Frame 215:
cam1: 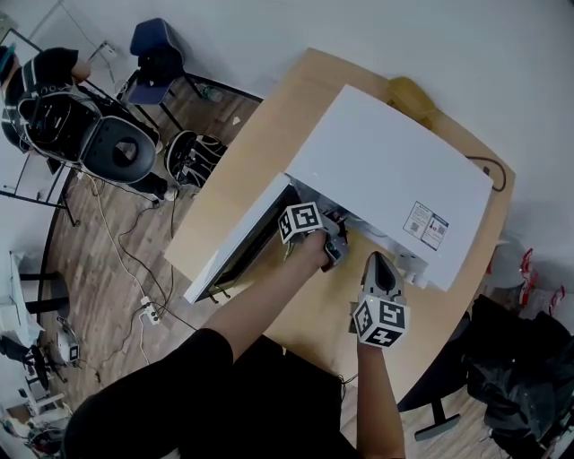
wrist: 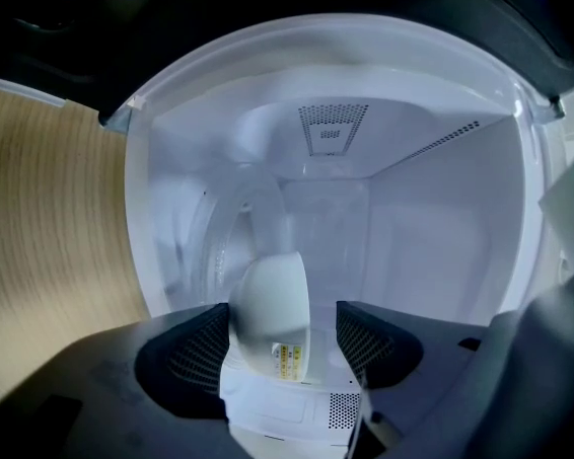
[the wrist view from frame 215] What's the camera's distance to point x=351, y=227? Its depth is about 28.0 cm.
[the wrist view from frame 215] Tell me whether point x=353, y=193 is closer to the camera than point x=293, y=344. No.
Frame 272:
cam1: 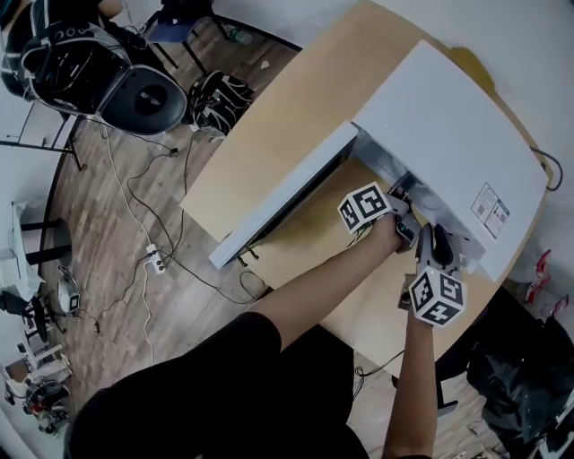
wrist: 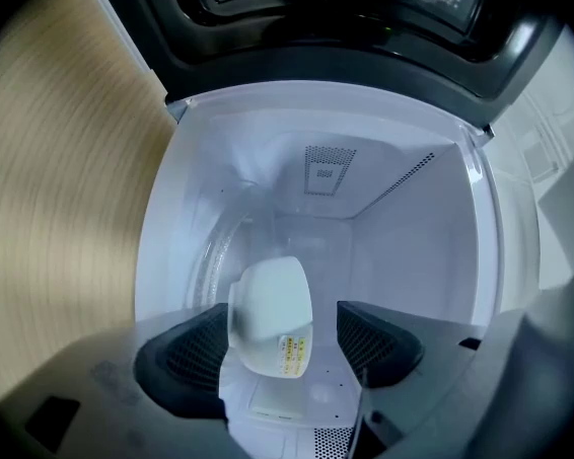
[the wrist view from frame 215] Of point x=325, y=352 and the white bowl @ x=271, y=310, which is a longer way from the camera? Point x=325, y=352, it's more distant.
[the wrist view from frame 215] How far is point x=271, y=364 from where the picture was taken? It's 6.5 cm away.
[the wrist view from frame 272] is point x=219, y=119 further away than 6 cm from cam Yes.
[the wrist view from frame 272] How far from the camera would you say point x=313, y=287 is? Approximately 29.8 cm.
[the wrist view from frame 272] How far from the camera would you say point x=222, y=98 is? 7.0 cm or so.
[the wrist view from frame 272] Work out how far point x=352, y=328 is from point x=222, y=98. I'd say 15.2 cm.
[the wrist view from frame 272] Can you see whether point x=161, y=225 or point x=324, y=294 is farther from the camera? The more distant is point x=324, y=294.
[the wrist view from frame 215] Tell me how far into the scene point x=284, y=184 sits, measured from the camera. Point x=284, y=184 sits about 28.9 cm away.
